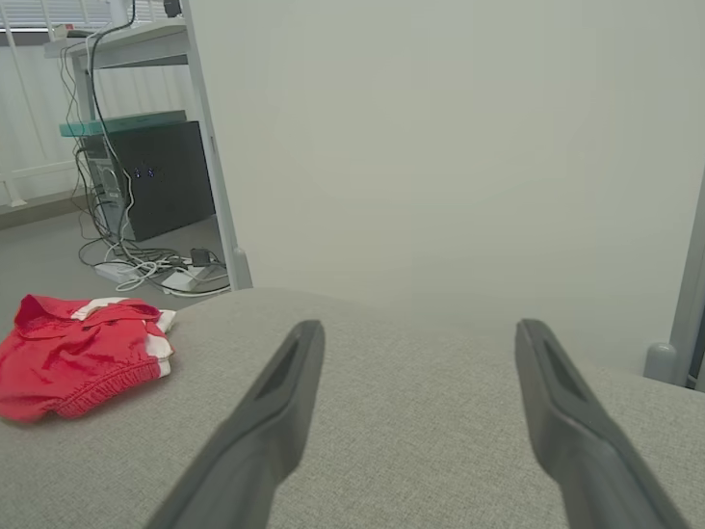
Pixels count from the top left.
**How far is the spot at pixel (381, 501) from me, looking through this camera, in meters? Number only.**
0.28

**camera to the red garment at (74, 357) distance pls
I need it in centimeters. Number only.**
45

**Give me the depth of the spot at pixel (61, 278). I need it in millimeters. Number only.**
1976

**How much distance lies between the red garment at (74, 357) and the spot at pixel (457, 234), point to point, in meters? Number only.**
0.58

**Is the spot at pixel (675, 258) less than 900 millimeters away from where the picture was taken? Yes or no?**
yes

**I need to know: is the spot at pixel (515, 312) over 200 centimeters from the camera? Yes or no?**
no

